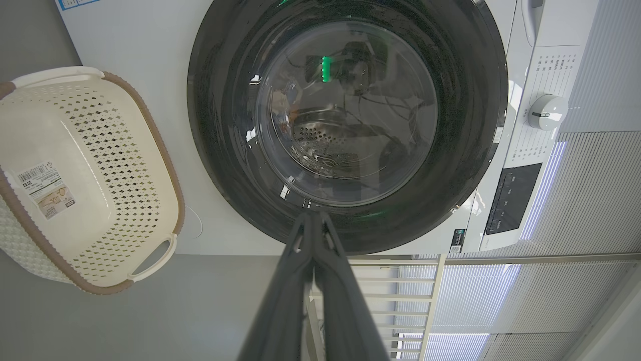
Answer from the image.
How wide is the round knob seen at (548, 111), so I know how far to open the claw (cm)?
5.2cm
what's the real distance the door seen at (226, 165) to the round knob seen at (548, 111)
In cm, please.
49.1cm
